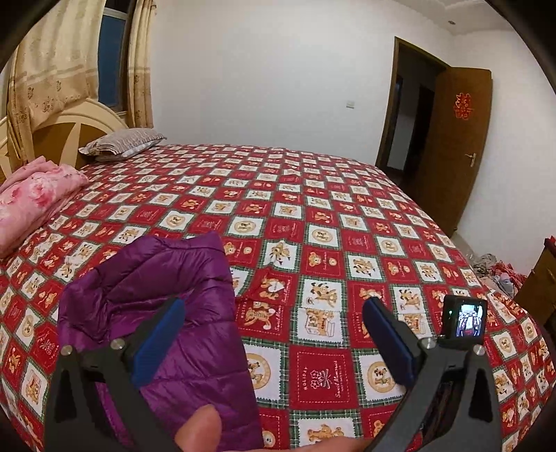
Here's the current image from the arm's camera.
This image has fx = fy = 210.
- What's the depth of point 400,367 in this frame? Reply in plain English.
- I'd say 62 mm.
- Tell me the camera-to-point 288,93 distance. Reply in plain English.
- Depth: 1787 mm.
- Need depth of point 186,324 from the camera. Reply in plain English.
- Roughly 215 mm from the viewpoint.
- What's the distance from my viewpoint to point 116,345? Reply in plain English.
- It's roughly 62 mm from the lens.
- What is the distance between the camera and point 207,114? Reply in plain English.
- Estimated at 1908 mm.
